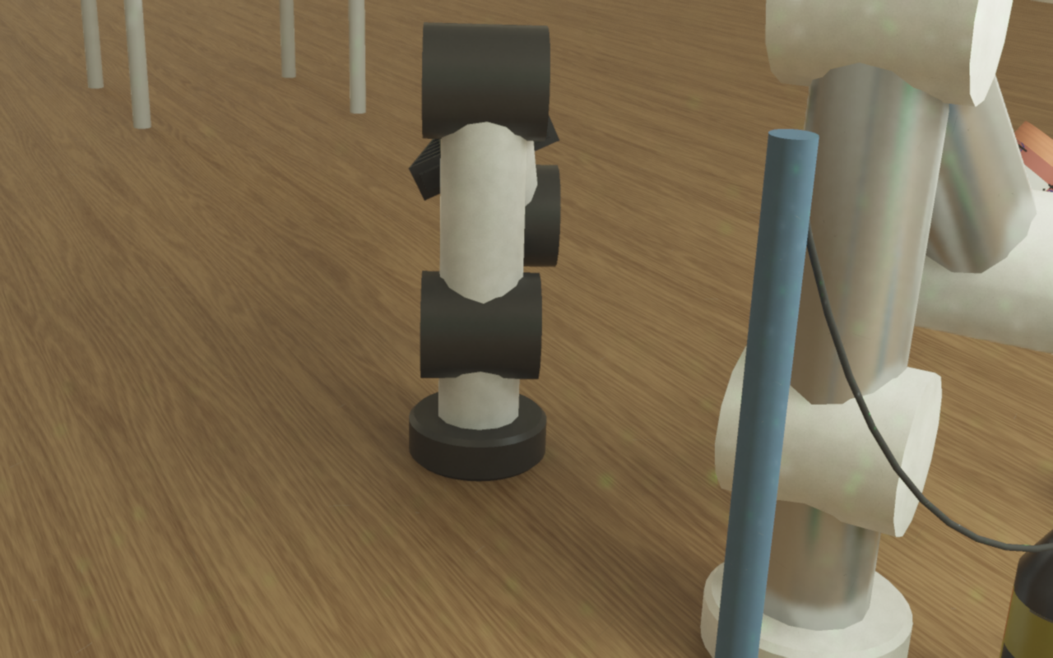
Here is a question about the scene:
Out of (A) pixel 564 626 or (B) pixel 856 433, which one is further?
(A) pixel 564 626

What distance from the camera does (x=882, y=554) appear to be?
0.895m

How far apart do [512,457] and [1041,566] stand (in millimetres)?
411

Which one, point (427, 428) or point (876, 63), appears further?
point (427, 428)

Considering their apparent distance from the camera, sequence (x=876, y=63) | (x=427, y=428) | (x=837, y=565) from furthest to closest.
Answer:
(x=427, y=428), (x=837, y=565), (x=876, y=63)

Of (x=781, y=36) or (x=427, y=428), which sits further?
(x=427, y=428)

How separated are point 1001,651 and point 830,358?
197 mm

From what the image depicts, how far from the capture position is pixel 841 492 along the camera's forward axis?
2.280 feet

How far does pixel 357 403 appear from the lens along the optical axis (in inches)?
43.47

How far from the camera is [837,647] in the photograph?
728 mm

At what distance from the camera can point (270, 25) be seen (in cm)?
326.1

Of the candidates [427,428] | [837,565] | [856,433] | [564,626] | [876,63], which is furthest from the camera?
[427,428]

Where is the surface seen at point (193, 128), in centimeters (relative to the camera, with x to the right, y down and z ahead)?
(-55.1, -33.1, 210.3)

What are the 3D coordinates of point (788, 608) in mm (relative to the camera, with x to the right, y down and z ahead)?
(153, 163, 744)

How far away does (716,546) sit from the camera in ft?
2.945

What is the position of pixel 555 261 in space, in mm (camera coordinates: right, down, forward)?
(24, -55, 1033)

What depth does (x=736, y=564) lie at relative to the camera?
19.87 inches

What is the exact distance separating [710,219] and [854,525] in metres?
1.008

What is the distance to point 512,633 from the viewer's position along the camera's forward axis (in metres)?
0.790

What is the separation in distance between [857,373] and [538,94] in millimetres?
332

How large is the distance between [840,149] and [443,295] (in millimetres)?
373

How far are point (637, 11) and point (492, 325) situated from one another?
305.0 centimetres

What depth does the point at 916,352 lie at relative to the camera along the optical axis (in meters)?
1.263
